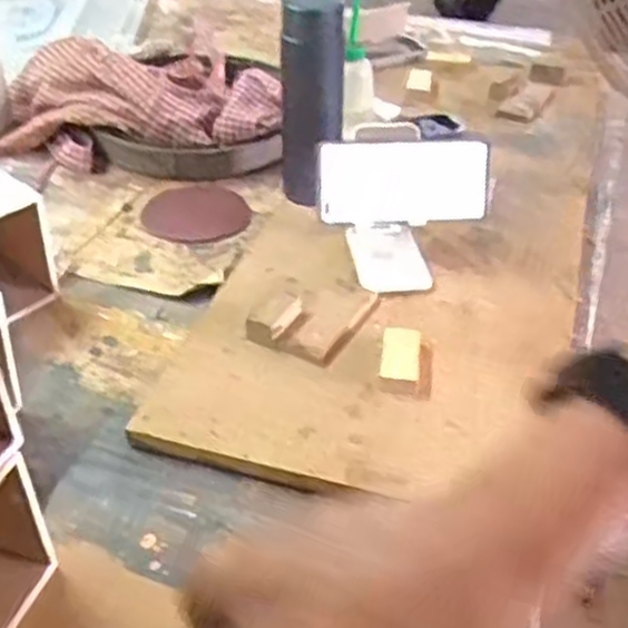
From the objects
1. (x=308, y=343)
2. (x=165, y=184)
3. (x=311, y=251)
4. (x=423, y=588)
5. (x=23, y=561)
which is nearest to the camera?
(x=423, y=588)

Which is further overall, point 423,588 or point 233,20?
point 233,20

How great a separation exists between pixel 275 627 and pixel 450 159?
582 mm

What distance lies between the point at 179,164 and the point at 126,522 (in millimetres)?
507

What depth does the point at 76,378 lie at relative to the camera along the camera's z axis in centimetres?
68.8

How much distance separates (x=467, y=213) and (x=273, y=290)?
201 mm

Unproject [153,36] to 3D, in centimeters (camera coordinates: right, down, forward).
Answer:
(-27.7, -47.9, 140.7)

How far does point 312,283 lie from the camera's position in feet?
2.501

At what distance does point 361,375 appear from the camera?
0.663 m

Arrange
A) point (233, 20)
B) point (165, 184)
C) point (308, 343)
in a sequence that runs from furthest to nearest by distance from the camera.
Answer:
1. point (233, 20)
2. point (165, 184)
3. point (308, 343)

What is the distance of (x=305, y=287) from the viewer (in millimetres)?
759

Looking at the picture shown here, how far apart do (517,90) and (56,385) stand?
0.735 m

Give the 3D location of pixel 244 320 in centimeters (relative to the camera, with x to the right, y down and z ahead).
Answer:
(-6.1, 0.5, 70.9)

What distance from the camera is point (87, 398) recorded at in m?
0.676

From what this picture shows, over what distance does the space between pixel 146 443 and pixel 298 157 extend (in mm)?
389

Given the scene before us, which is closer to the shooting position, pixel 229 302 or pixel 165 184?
pixel 229 302

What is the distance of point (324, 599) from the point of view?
265 mm

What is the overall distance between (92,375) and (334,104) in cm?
36.1

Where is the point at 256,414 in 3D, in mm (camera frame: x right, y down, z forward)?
(-44, 78, 626)

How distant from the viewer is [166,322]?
74.5cm

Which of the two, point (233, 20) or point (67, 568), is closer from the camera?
point (67, 568)

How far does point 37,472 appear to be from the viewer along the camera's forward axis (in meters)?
0.599

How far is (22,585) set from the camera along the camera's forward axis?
0.522m
